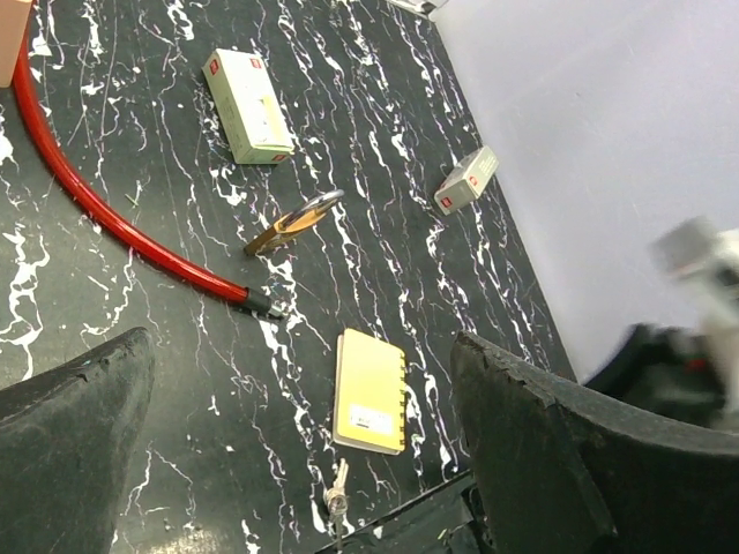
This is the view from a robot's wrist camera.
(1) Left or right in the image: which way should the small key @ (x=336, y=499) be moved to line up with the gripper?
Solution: left
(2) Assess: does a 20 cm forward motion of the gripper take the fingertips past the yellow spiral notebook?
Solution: yep
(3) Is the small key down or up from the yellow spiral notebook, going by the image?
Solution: down
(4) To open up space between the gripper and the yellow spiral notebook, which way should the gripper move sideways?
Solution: left
